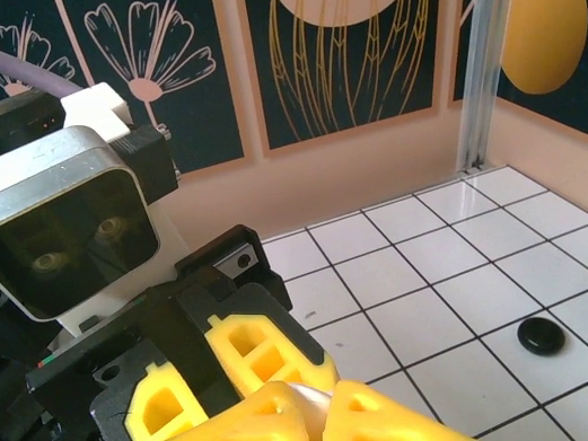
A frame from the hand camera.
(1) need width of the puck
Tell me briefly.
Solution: roughly 2.0 inches
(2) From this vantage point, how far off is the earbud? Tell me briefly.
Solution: Estimated at 3.3 inches.
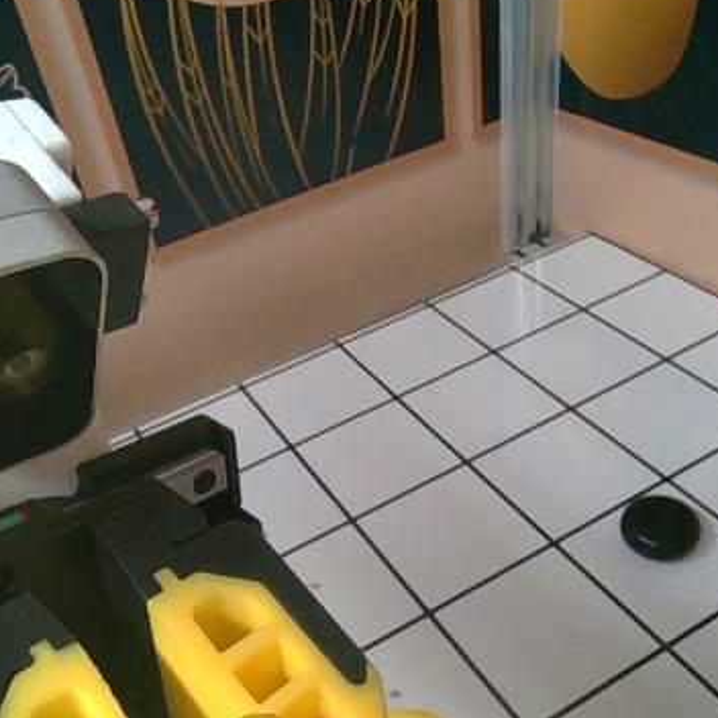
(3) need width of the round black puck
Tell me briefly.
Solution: roughly 2.0 inches
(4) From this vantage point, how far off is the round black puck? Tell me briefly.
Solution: Estimated at 20.3 inches.
